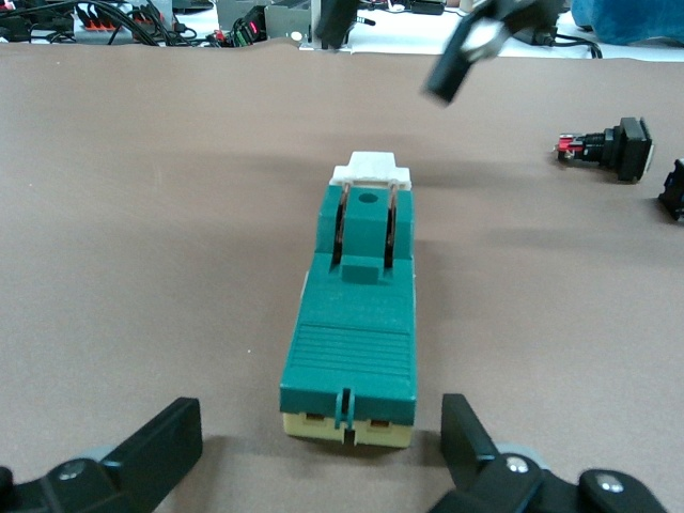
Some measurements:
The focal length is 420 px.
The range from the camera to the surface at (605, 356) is 0.179 m.
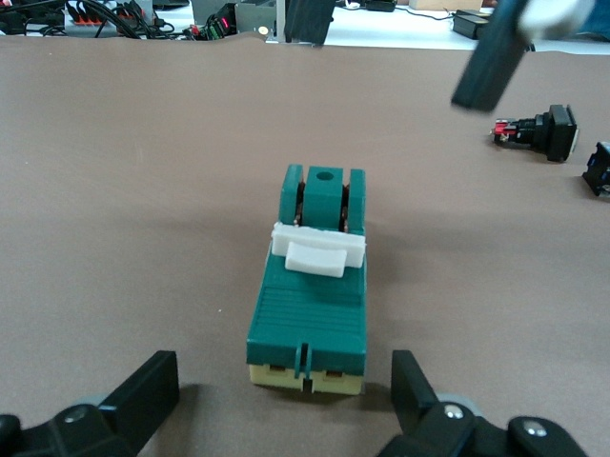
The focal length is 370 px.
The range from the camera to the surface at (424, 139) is 0.343 m.
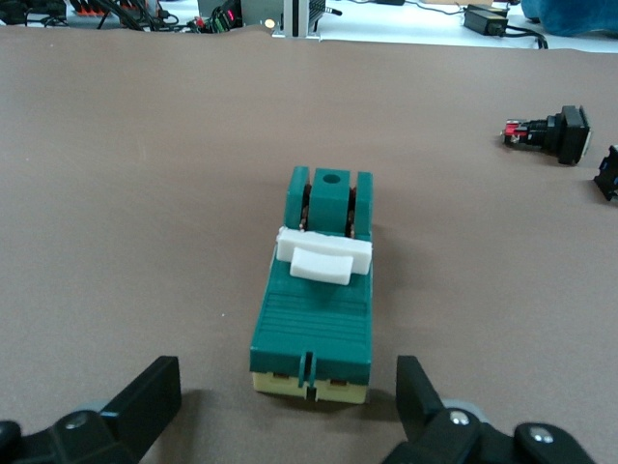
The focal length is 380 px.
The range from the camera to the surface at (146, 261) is 0.206 m.
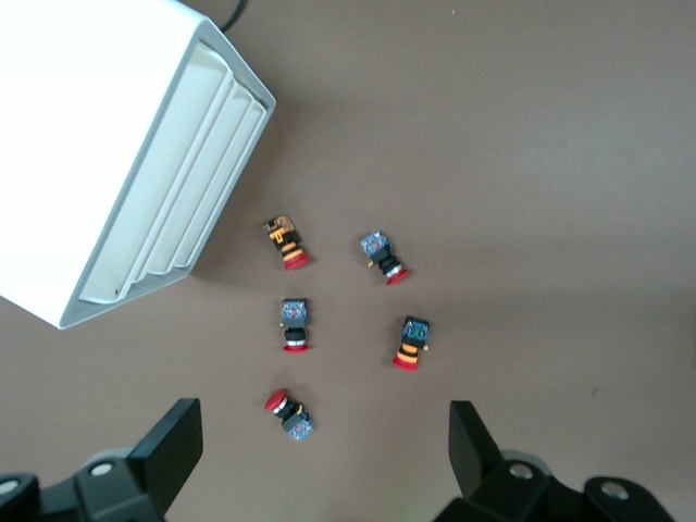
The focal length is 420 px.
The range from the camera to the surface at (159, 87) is 0.315 m.
